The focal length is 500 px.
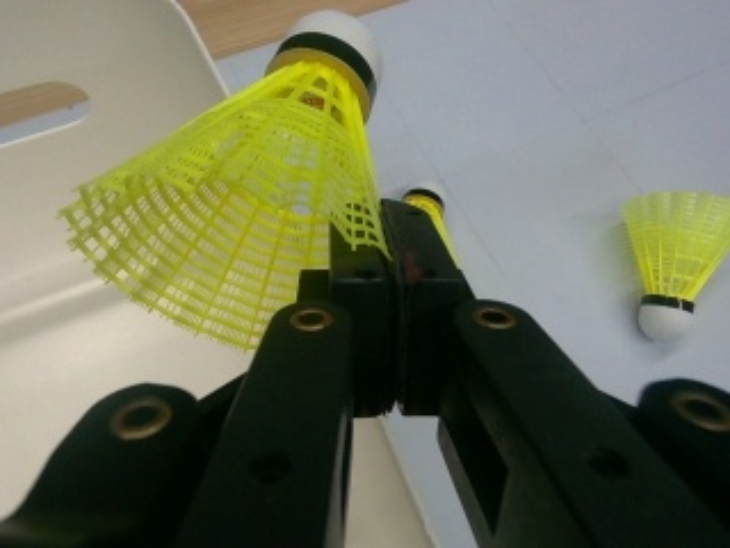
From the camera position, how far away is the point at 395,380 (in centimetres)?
9.2

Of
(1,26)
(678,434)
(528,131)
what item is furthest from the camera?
(528,131)

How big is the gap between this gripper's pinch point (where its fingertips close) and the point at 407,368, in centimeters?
2.9

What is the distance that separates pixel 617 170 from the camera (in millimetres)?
344

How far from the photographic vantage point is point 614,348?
29.5cm

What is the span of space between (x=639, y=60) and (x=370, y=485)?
36.9 centimetres

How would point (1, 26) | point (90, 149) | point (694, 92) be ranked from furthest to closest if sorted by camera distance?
1. point (694, 92)
2. point (90, 149)
3. point (1, 26)

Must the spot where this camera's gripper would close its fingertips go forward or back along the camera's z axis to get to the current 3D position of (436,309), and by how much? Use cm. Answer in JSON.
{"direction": "back", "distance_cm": 2.0}

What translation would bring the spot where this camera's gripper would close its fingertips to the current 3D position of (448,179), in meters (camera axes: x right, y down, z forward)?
(0.053, -0.058, 0.221)

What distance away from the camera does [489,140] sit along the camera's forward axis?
13.53 inches

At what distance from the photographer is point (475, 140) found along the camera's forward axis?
34.3 cm

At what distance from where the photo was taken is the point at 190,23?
0.162 metres

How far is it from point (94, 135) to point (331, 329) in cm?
20.3

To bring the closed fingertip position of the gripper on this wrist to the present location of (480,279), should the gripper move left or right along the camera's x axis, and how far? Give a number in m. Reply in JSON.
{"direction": "right", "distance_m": 0.069}

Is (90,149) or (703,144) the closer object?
(90,149)

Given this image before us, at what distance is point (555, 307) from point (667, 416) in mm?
253

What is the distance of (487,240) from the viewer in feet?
1.031

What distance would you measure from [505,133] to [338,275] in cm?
29.5

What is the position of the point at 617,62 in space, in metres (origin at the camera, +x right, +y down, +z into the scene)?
(0.193, -0.162, 0.383)

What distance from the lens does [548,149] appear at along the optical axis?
1.134 feet

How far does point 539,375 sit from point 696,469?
0.063 ft

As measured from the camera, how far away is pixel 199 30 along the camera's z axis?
14.18 inches

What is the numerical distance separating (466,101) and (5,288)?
12.34 inches

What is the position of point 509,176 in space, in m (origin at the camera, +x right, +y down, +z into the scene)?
(0.097, -0.065, 0.334)

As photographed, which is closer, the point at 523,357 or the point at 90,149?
the point at 523,357

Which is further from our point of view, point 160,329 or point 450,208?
point 450,208

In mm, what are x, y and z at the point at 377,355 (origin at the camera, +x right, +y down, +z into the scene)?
(2, 15, 89)
